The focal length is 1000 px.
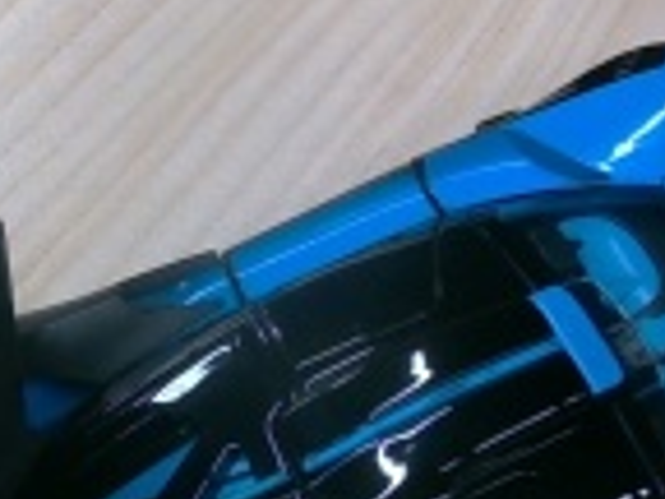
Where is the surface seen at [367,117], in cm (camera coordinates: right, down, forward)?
(0.5, -2.0, 15.0)

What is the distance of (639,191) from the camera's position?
110 millimetres

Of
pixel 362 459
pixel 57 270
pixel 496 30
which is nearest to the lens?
pixel 362 459

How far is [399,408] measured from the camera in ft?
0.278

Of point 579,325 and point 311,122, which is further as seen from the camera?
point 311,122

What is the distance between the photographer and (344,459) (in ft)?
0.272

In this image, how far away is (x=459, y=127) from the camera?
0.487ft

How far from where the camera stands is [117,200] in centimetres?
14.2

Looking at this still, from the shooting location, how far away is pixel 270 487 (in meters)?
0.082

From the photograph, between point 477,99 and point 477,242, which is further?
point 477,99

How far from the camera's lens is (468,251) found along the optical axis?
0.093m

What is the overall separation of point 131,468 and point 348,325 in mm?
22

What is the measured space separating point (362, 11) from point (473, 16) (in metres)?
0.018

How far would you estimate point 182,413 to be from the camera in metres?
0.086

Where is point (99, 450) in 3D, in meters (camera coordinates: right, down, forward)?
(-0.020, 0.017, 0.085)

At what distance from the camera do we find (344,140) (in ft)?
0.483

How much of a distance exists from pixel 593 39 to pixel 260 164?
0.186 feet

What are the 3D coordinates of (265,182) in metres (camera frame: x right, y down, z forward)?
(-0.010, -0.010, 0.144)

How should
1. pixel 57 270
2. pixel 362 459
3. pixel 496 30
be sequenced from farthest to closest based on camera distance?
pixel 496 30, pixel 57 270, pixel 362 459

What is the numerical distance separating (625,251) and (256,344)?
0.115ft

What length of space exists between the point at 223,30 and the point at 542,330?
9.0 centimetres

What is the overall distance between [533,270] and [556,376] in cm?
1.1

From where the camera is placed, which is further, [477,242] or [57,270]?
[57,270]
